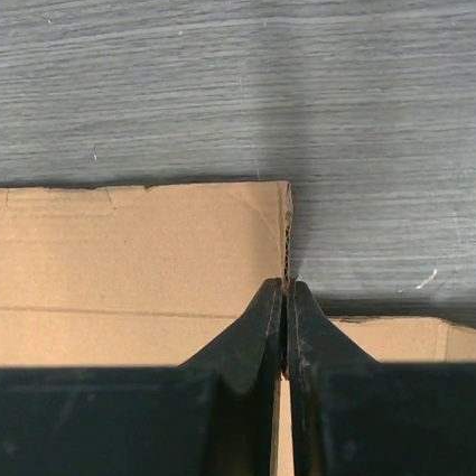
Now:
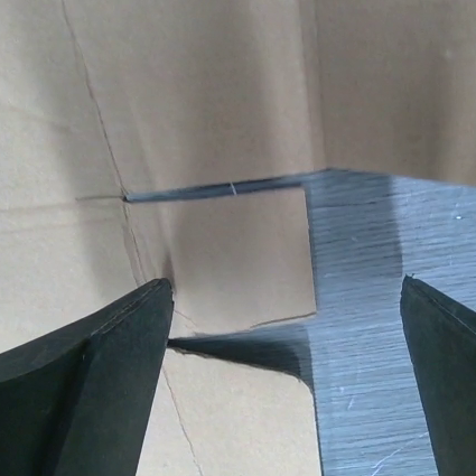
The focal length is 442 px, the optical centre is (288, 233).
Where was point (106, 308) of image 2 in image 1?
on the gripper
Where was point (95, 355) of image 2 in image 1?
on the gripper
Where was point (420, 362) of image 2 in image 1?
on the gripper
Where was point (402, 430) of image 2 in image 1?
out of view
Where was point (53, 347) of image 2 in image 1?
on the gripper
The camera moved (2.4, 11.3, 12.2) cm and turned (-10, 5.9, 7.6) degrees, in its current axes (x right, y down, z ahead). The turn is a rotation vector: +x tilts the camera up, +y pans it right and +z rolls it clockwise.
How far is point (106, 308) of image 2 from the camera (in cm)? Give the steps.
In image 1: it moves with the camera, so can't triangulate
Depth ≈ 11.4 cm
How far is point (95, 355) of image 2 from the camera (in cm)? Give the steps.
In image 1: it moves with the camera, so can't triangulate
Depth ≈ 9.2 cm
